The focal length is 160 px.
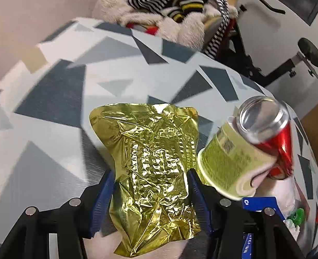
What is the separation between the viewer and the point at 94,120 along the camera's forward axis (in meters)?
0.135

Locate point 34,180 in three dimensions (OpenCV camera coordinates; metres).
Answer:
(-0.136, 0.056, 0.129)

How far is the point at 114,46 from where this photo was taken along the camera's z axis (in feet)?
1.017

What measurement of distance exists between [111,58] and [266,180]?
37.6 cm

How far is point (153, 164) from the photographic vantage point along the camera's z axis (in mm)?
120

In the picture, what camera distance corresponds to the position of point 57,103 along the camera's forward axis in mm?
189

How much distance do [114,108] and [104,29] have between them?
33.6 cm

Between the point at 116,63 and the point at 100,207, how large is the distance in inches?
10.45

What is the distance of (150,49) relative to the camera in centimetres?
34.8

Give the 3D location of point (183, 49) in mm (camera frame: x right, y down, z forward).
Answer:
(71, -224, 408)

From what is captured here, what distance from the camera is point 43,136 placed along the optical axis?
0.159 m

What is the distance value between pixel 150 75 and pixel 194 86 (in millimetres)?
95

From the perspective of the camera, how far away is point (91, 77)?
23.7 centimetres

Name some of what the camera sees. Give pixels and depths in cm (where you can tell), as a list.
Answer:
- patterned table (46, 113): 17.6 cm
- red drink can (272, 128)
- green paper cup (228, 162)
- crumpled gold foil pouch (150, 139): 13.0 cm

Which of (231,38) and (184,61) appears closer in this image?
(184,61)

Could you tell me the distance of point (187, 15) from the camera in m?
0.490

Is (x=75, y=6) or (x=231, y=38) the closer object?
(x=75, y=6)

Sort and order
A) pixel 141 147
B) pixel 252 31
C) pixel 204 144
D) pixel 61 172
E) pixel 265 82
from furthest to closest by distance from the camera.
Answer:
pixel 252 31, pixel 265 82, pixel 204 144, pixel 61 172, pixel 141 147
